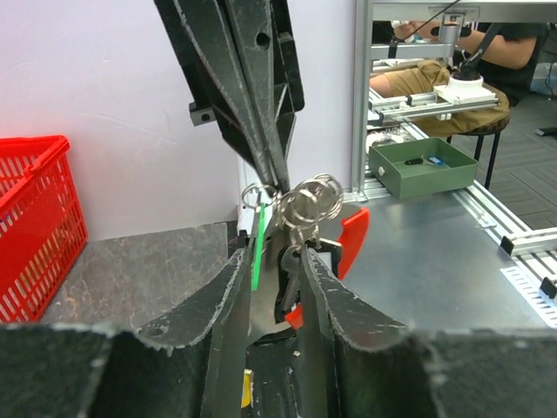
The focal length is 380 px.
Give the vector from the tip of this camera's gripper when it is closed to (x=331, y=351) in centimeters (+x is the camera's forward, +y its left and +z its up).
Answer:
(-8.2, -1.1, -0.7)

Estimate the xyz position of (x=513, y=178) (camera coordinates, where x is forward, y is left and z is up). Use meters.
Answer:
(2.373, -1.497, 0.197)

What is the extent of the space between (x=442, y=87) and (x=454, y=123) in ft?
0.459

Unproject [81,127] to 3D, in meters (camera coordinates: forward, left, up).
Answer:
(0.768, 0.404, 0.167)

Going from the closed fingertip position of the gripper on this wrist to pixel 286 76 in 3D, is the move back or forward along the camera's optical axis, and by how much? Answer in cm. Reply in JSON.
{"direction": "forward", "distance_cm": 8.9}

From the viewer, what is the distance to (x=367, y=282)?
67.9 centimetres

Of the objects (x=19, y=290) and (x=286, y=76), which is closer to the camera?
(x=286, y=76)

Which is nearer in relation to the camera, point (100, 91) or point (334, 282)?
point (334, 282)

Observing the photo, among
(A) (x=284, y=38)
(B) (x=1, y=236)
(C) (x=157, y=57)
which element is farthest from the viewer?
(C) (x=157, y=57)

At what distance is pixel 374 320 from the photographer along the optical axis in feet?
0.261

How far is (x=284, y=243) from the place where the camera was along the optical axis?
208mm

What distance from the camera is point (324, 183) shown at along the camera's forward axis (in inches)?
8.00

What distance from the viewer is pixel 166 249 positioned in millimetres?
807

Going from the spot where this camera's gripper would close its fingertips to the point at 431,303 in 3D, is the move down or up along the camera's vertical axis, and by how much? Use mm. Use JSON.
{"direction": "down", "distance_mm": 140}

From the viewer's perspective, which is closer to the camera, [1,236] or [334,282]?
[334,282]

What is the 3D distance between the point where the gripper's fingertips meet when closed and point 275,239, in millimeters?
57

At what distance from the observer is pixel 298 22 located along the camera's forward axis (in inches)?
28.40

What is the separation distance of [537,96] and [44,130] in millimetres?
4157

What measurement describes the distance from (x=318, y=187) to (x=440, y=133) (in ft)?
4.433

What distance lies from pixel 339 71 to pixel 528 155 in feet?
8.029

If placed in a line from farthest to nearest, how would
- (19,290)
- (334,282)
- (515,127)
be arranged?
(515,127) → (19,290) → (334,282)

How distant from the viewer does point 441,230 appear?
780 mm

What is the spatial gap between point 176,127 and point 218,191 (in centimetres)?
17.6

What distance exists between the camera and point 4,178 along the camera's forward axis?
786 millimetres

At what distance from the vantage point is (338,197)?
206 mm

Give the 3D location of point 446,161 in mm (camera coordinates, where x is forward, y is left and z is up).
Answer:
(967, -436, 123)

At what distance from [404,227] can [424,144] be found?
0.319 metres
